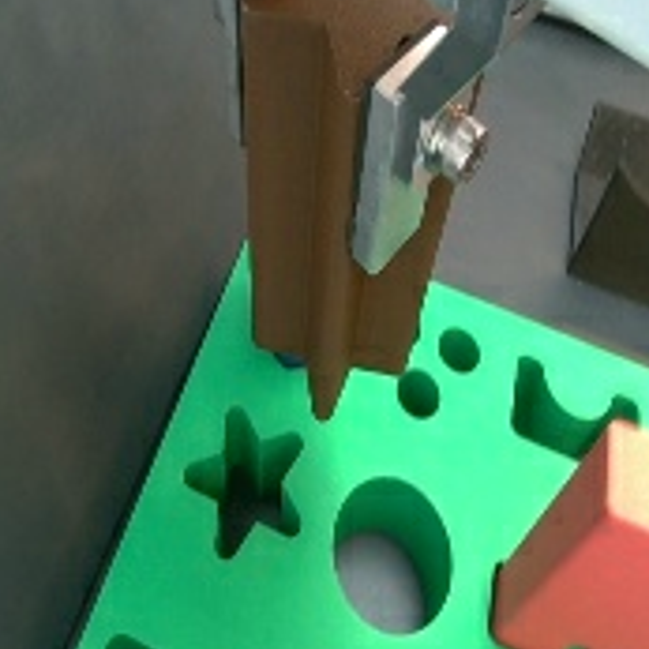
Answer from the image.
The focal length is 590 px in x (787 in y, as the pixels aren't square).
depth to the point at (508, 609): 0.241m.
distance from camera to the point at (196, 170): 0.362m.
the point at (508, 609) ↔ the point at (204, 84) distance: 0.285m.
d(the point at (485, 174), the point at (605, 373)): 0.171m.
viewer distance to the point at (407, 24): 0.128m.
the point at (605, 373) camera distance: 0.318m.
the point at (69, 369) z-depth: 0.285m.
